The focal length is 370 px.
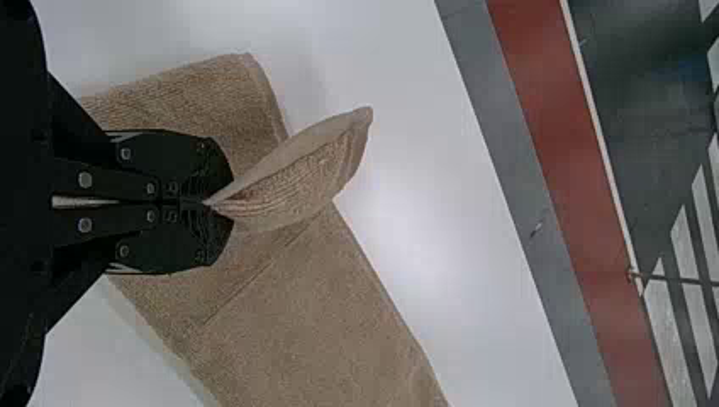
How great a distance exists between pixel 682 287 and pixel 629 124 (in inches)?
75.86

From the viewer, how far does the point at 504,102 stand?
201.7 cm

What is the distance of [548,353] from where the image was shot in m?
0.574

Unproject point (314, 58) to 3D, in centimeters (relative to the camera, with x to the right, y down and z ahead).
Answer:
(-4.3, -13.6, 34.8)

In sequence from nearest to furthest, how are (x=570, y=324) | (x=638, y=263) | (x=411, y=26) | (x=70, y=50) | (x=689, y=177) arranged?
1. (x=70, y=50)
2. (x=411, y=26)
3. (x=570, y=324)
4. (x=638, y=263)
5. (x=689, y=177)

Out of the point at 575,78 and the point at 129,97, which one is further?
the point at 575,78

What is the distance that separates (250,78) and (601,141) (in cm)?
310.1

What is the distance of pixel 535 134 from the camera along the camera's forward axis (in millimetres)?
2202

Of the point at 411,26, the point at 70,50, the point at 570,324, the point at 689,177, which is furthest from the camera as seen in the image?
the point at 689,177

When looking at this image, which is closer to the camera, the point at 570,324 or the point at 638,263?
the point at 570,324

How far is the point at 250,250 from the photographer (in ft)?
0.956

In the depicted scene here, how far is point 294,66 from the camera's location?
33.6 centimetres

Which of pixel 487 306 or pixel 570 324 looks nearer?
pixel 487 306

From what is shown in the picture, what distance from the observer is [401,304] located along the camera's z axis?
400mm

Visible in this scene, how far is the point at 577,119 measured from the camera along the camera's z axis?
252.8 cm

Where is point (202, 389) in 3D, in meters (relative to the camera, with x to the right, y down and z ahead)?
(-0.117, 0.140, 0.272)

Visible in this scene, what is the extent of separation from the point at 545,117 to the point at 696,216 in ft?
10.647

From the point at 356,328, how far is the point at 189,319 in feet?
0.497

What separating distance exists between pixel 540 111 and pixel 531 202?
58.1 cm

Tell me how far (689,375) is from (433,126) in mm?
4932

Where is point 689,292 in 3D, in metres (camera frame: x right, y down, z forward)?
(3.466, 0.953, 3.826)

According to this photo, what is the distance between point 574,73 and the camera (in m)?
2.526

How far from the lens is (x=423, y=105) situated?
42.7 cm
